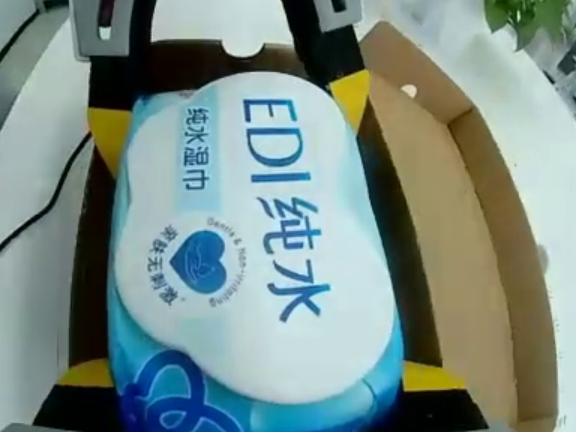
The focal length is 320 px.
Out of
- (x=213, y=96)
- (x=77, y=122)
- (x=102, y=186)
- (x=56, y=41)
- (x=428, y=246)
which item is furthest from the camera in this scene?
(x=56, y=41)

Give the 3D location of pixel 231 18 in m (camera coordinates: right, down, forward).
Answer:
(-0.066, -0.259, 0.352)

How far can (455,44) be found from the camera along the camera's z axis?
487 mm

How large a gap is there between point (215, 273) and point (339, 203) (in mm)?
39

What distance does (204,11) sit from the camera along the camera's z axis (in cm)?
35.2

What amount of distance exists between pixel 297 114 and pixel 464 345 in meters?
0.14

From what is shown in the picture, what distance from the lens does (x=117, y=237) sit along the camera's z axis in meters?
0.07

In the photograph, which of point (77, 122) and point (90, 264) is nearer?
point (90, 264)

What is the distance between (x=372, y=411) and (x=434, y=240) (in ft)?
0.35

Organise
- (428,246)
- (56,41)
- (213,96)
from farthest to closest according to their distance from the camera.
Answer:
(56,41) > (428,246) > (213,96)

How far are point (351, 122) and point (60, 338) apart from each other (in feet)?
0.72

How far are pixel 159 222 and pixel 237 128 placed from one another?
38mm

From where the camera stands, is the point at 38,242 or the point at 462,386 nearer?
the point at 462,386

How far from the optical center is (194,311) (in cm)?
6.8

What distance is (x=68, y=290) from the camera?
0.570ft

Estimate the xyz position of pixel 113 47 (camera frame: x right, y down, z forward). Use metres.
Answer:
(-0.062, -0.063, 0.091)

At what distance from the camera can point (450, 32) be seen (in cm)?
46.2

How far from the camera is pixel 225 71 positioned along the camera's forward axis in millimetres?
195

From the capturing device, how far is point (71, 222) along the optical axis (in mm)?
194

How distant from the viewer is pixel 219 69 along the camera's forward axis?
0.633 feet

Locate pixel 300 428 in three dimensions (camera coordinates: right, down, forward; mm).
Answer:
(5, 53, 67)

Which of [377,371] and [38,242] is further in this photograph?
[38,242]
